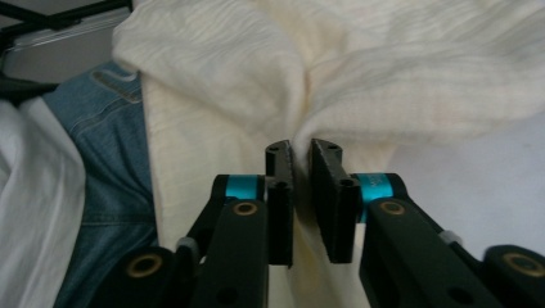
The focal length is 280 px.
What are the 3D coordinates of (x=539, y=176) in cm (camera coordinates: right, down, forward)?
(12.4, 1.1, 12.9)

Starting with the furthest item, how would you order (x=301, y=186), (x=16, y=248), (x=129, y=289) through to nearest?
(x=16, y=248)
(x=301, y=186)
(x=129, y=289)

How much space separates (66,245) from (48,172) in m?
0.065

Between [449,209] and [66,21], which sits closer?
[449,209]

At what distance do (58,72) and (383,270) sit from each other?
1428 mm

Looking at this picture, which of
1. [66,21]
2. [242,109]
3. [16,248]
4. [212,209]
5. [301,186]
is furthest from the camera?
[66,21]

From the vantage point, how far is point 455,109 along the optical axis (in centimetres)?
13.1

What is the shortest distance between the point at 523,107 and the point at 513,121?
1.0 centimetres

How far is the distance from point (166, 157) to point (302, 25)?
0.415 feet

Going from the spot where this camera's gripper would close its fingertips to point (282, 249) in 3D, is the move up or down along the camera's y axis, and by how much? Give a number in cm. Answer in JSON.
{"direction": "down", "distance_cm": 2.1}

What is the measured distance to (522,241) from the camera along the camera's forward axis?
0.112 metres

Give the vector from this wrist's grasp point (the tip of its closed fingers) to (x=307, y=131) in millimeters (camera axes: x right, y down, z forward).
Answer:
(7, -16, 12)

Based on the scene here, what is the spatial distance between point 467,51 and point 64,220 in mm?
309

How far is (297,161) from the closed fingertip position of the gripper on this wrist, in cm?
0.8

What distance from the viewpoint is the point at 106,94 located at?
29.8 cm

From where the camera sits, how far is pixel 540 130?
0.460 ft

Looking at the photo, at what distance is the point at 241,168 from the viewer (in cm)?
16.2

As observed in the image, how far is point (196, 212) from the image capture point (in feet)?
0.501

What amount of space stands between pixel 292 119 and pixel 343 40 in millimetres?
75

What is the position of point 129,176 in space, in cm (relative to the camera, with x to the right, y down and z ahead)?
(-14.5, 2.3, 28.2)

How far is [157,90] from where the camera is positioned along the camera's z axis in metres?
0.192

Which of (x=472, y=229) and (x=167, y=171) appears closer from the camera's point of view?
(x=472, y=229)

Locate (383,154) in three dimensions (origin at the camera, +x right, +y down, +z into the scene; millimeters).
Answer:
(61, 1, 152)

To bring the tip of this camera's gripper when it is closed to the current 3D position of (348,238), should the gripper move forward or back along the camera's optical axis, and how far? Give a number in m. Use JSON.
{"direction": "back", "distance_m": 0.034}

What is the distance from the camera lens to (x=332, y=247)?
0.080 m

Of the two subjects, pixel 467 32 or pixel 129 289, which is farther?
pixel 467 32

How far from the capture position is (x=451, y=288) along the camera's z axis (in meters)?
0.045
